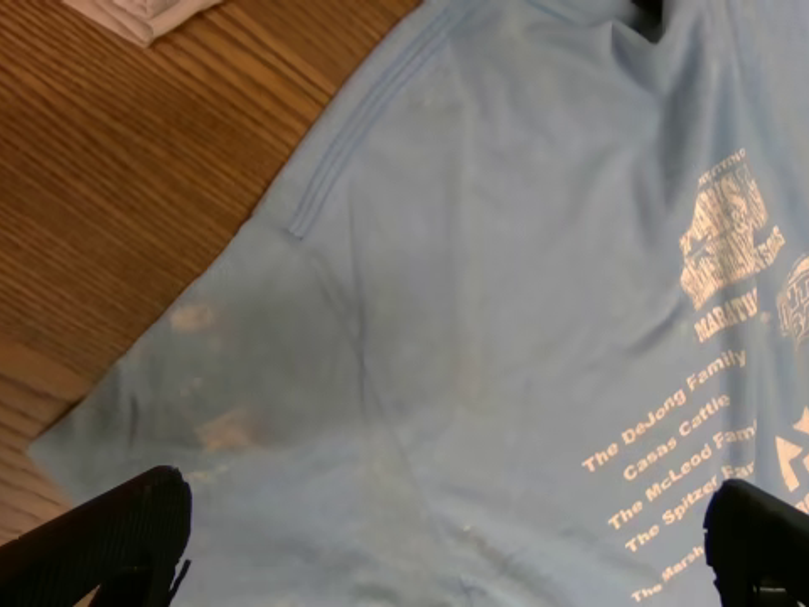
The side offset from the fingertips to the fabric located at (590, 289) works out to 7.1cm to the right.
Looking down the gripper's axis, the fingertips are behind the fabric located at (590, 289) by 18.5cm.
